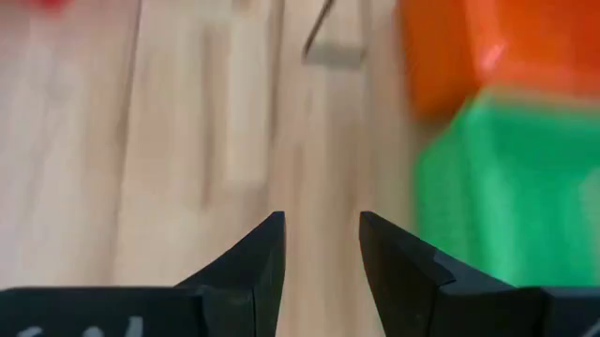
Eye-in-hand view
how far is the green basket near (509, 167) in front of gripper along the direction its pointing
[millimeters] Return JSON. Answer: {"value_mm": 235}
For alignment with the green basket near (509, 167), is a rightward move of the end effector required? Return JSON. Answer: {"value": true}
